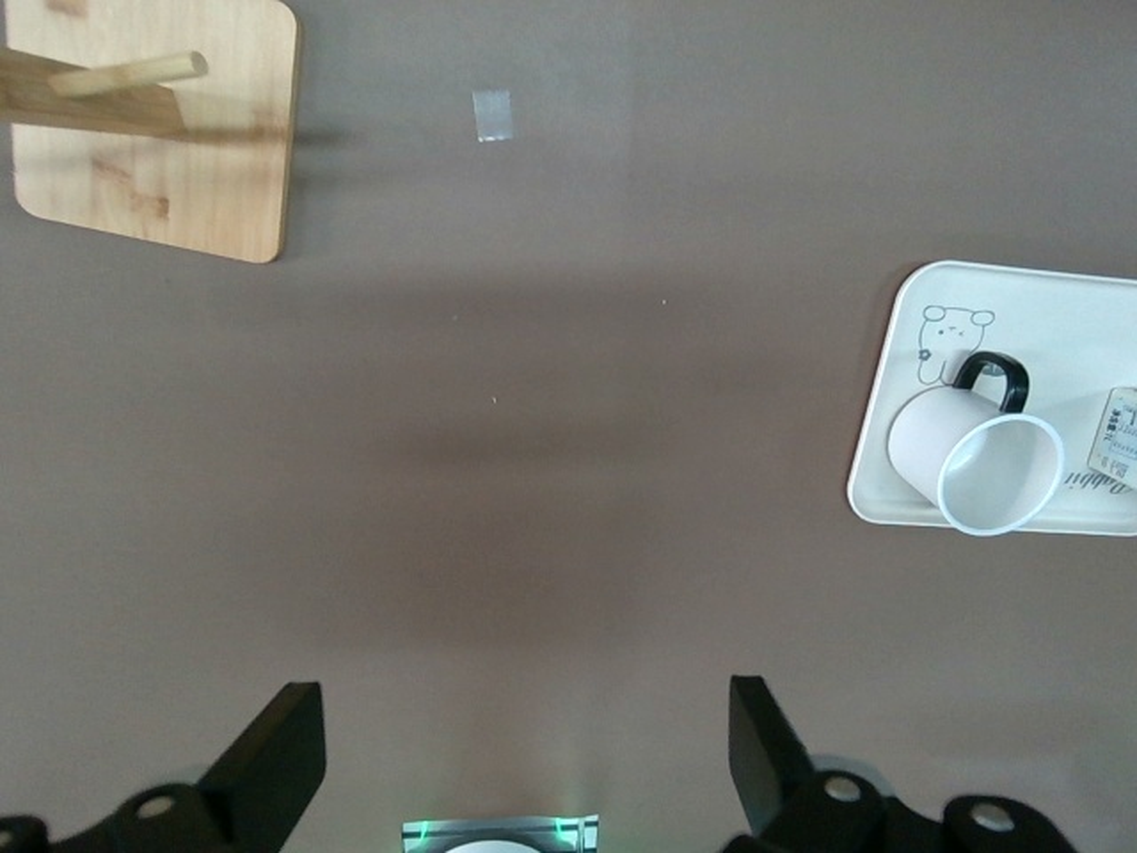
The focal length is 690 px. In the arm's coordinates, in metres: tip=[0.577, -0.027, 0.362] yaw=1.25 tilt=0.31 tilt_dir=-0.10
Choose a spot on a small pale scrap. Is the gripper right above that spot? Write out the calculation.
Small pale scrap: at (491, 102)
Spot straight below the gripper: (522, 331)
Offset right in the image ≈ -0.013 m
Offset up in the image ≈ 0.154 m
Image right, in the arm's axes = (cos(yaw), sin(yaw)) = (cos(1.25), sin(1.25)) = (0.315, 0.949)
Image up, in the arm's axes = (-sin(yaw), cos(yaw)) = (-0.949, 0.315)
Move = offset right × image right + offset up × image up = -0.013 × (0.315, 0.949) + 0.154 × (-0.949, 0.315) = (-0.150, 0.036) m
Goal = tip + move = (0.577, -0.027) + (-0.150, 0.036) = (0.427, 0.009) m
Length of the move = √((-0.150)² + 0.036²) = 0.154 m
Lined up (within 0.02 m)? 0.154 ≥ 0.02, so no
